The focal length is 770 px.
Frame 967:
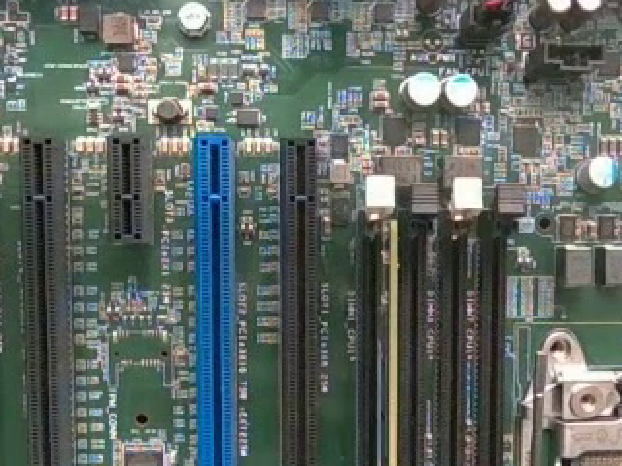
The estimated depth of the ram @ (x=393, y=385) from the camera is 181 mm.
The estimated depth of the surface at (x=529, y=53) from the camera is 192 mm.
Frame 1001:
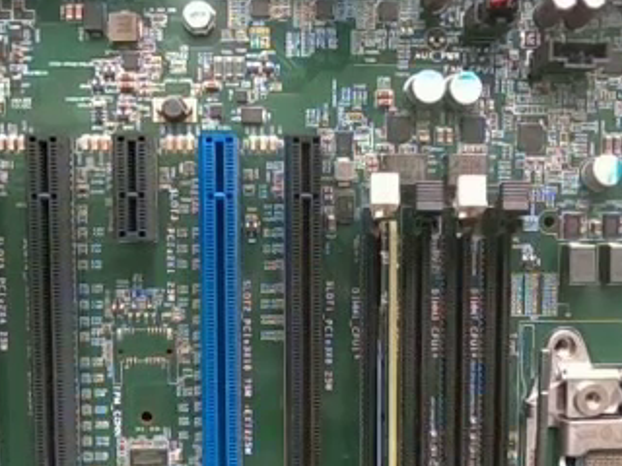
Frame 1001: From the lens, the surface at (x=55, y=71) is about 191 mm away.
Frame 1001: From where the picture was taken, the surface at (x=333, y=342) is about 193 mm away.
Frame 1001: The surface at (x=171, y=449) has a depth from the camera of 192 mm.
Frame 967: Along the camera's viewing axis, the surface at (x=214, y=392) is 184 mm out.
